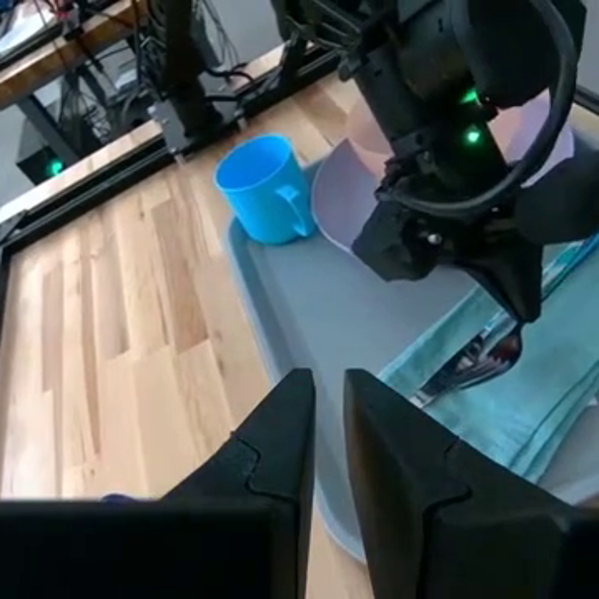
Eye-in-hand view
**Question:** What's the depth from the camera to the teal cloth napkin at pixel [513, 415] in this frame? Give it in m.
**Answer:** 0.368

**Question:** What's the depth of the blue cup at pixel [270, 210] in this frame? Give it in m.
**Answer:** 0.543

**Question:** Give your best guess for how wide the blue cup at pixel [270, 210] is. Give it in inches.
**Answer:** 3.1

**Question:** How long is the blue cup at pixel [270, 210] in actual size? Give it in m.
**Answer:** 0.118

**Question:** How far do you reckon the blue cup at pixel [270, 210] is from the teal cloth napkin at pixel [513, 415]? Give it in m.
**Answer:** 0.299

